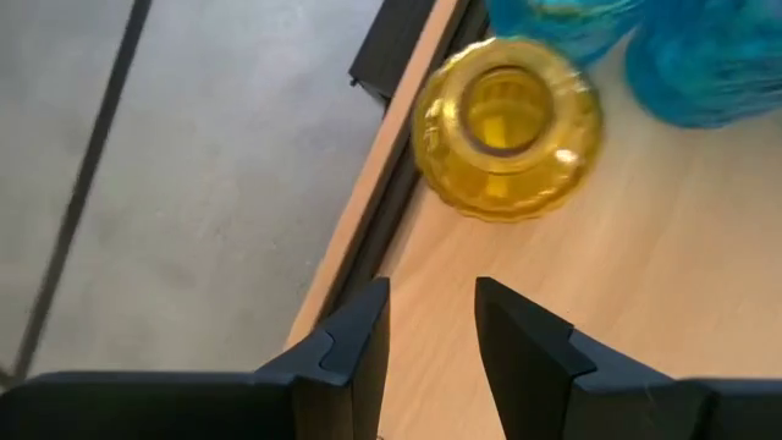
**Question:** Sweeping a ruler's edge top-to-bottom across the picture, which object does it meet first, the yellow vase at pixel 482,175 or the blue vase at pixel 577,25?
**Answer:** the blue vase

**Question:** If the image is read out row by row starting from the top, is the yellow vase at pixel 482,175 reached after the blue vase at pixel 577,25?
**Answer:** yes

